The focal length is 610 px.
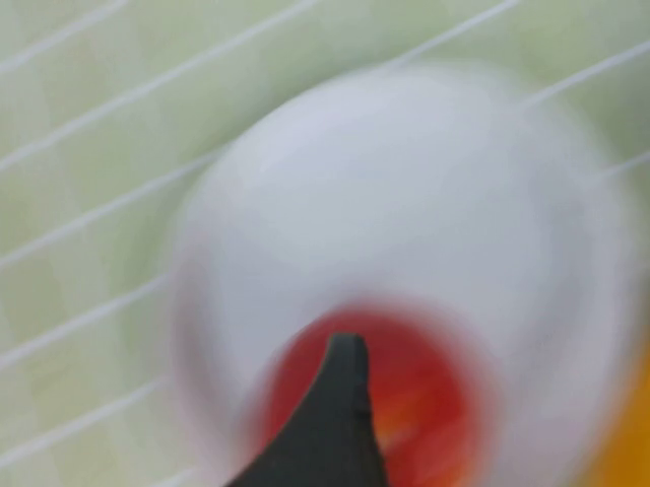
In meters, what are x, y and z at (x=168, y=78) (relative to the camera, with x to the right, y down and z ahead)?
(-0.072, -0.082, 0.292)

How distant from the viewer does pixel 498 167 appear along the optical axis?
261 millimetres

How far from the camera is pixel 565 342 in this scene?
0.25 metres

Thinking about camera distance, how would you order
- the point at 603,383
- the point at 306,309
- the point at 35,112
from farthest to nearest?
the point at 35,112 > the point at 306,309 > the point at 603,383

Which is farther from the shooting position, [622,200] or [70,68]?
[70,68]

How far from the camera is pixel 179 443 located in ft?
0.92

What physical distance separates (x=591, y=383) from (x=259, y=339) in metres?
0.14

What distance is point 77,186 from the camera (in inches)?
11.67

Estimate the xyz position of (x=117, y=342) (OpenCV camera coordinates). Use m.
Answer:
(-0.095, 0.043, 0.288)

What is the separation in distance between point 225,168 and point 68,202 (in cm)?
8.5

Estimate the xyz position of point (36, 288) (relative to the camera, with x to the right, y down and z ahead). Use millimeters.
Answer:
(-137, 18, 297)

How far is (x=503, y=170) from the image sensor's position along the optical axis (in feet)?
0.85

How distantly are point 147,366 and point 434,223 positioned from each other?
14.6 centimetres

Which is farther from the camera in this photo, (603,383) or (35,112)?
(35,112)

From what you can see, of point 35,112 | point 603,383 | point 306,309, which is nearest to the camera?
point 603,383

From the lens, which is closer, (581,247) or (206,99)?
(581,247)

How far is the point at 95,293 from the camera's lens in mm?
292

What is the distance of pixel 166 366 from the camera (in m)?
0.27

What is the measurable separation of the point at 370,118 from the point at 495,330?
106 mm

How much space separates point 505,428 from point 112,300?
0.18 m

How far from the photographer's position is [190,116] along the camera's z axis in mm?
289

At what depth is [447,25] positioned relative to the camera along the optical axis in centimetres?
27.1

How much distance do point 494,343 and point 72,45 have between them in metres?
0.24
